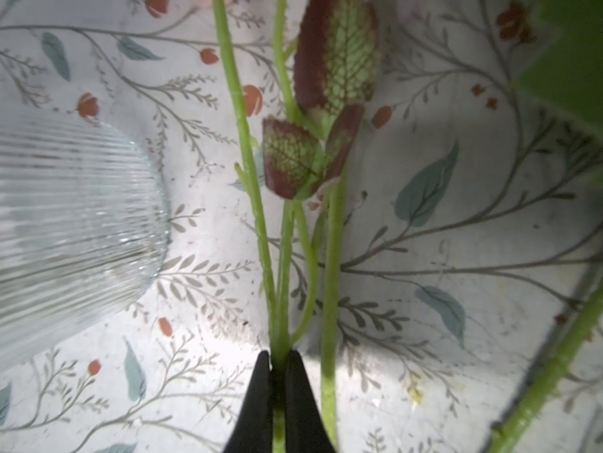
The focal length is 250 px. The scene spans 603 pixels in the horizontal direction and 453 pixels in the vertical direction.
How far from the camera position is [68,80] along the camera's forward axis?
4.20 inches

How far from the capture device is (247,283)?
0.367ft

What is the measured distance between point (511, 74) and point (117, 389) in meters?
0.21

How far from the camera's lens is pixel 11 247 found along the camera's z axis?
67 millimetres

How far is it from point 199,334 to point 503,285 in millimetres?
128

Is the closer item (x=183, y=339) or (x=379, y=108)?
(x=379, y=108)

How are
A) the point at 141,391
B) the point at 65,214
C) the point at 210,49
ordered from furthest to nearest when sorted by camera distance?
the point at 141,391
the point at 210,49
the point at 65,214

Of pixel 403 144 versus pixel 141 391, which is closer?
pixel 403 144

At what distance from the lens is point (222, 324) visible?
0.12 metres

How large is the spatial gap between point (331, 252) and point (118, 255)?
8.5 cm

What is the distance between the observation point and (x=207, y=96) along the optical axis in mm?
103

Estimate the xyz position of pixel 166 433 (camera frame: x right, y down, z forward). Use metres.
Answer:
(-0.069, 0.099, 0.126)

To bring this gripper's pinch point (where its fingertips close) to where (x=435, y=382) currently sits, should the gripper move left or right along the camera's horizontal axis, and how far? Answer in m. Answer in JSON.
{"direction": "right", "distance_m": 0.063}

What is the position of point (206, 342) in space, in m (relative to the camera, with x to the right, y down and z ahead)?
(-0.045, 0.051, 0.117)

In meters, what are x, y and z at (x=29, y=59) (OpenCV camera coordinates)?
(-0.129, -0.074, 0.107)

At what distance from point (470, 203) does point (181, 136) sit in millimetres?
119

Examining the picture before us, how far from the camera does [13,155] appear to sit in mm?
68

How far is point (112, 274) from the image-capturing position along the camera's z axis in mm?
94

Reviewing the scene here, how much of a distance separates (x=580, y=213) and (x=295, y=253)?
103 mm

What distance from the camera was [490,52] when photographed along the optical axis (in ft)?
0.30

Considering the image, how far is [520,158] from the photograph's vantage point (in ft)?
0.32

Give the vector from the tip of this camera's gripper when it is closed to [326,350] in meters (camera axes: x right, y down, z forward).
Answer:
(0.019, 0.002, 0.017)

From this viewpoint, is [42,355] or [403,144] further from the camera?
[42,355]

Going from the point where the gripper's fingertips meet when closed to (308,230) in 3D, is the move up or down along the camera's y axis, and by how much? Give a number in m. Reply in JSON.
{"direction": "up", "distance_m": 0.047}

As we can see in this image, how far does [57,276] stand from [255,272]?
6.9 centimetres

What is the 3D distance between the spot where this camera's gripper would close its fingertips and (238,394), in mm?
41

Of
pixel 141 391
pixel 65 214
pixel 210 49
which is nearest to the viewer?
pixel 65 214
